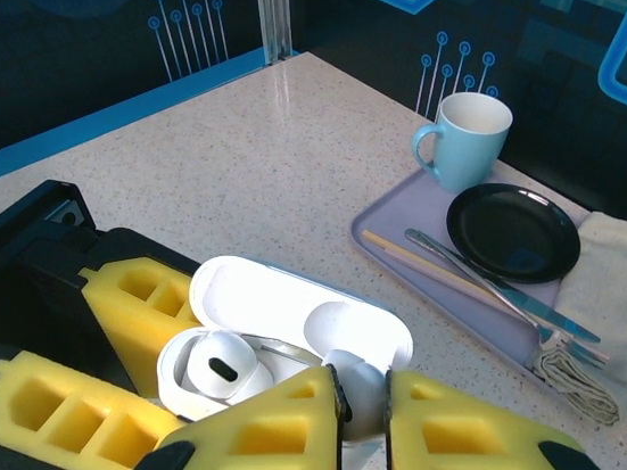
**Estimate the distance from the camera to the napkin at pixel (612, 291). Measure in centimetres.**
approximately 45.0 centimeters

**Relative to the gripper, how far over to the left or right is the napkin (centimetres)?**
right 25.7 centimeters

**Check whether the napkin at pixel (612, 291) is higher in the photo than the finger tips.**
yes

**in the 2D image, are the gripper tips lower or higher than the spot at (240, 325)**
lower

